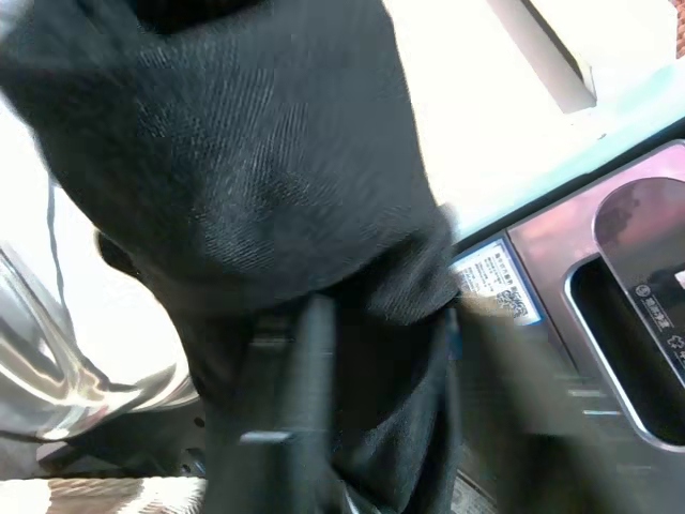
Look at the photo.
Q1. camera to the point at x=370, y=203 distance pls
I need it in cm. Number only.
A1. 6.8

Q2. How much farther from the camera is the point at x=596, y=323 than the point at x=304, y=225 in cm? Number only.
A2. 15.5

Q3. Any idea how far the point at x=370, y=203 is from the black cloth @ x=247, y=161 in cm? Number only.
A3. 2.1

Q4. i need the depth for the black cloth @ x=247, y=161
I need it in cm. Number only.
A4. 5.8

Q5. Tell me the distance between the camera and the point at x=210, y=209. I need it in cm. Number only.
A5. 6.1

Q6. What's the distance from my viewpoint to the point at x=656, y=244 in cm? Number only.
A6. 21.2

